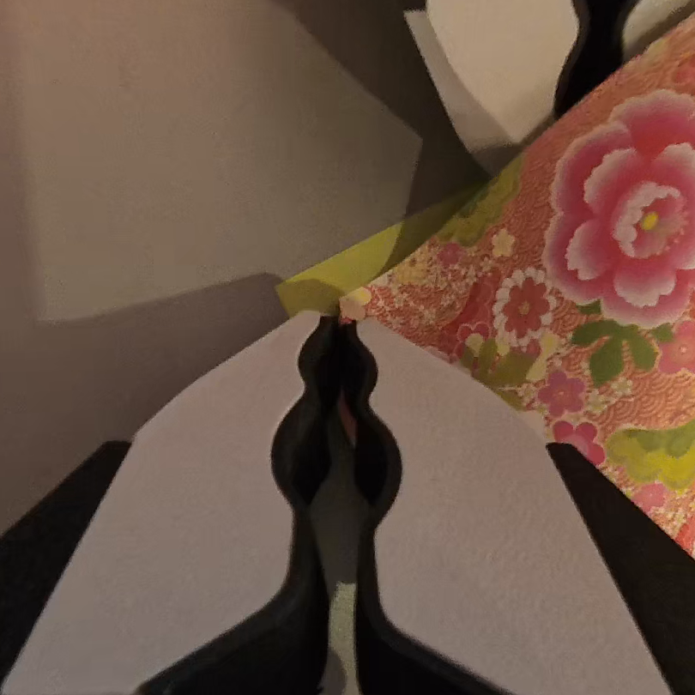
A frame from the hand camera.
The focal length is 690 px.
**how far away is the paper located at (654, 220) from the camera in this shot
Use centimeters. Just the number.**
10.9

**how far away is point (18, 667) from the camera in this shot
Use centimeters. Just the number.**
6.4

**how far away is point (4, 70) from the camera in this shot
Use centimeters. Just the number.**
12.9

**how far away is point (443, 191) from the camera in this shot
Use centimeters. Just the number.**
14.9

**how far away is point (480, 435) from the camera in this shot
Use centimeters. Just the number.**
9.5

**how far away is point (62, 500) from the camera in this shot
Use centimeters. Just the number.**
8.3

